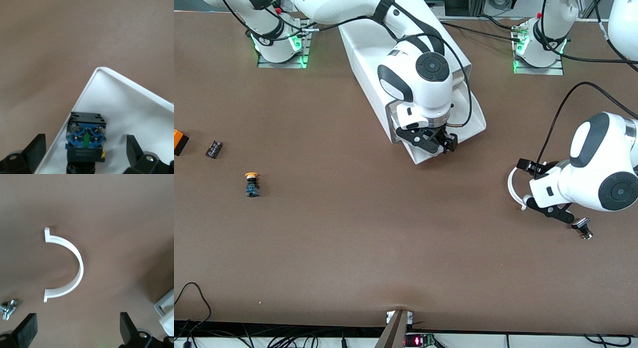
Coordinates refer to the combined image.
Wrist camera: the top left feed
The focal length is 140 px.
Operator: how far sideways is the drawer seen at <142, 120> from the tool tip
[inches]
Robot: For the drawer seen at <142, 120>: 3.0in to the right.
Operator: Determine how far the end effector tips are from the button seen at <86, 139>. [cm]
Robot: 0.7cm.
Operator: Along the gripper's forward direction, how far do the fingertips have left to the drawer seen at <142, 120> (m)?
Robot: The drawer seen at <142, 120>: 0.035m.
